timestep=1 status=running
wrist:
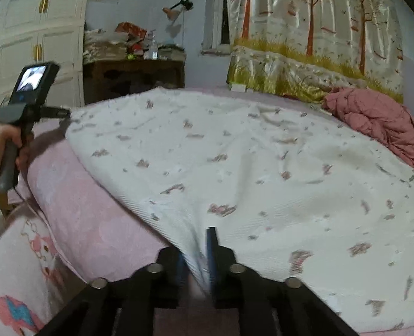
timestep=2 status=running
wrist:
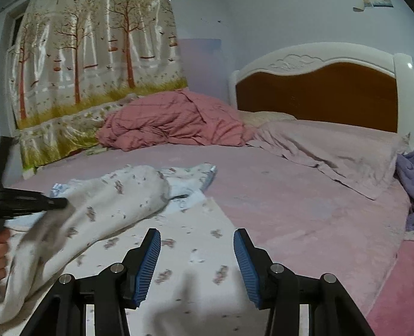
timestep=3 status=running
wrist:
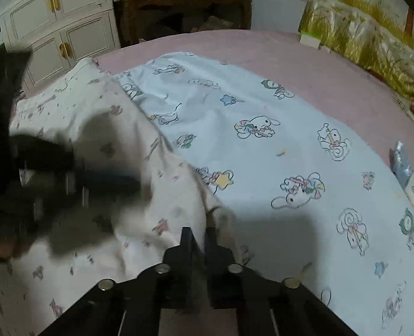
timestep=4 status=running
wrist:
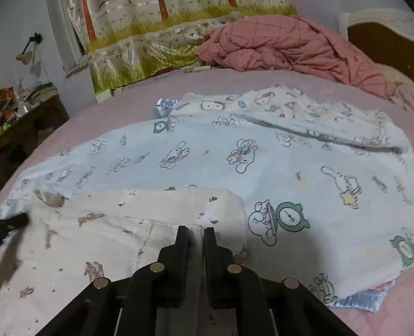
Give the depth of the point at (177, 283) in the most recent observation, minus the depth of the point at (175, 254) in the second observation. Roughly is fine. -15 cm
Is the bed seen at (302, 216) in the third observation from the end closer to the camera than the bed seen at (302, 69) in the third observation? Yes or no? yes
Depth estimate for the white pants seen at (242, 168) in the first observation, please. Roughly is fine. 18 cm
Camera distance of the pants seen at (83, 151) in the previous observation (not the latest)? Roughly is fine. 15 cm
